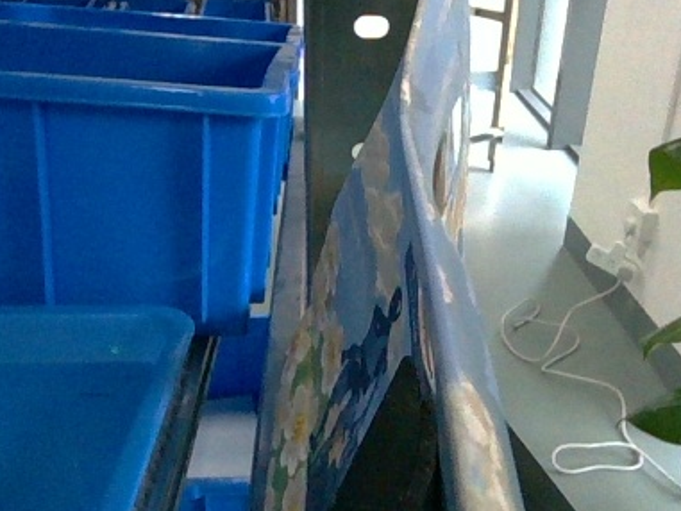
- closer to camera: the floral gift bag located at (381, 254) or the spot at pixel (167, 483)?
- The floral gift bag located at (381, 254)
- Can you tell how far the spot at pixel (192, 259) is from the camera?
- 465 millimeters
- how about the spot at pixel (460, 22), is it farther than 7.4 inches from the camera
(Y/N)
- N
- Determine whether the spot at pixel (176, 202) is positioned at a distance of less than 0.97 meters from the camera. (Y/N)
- Y
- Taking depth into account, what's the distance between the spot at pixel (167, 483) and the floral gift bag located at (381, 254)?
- 287 millimeters
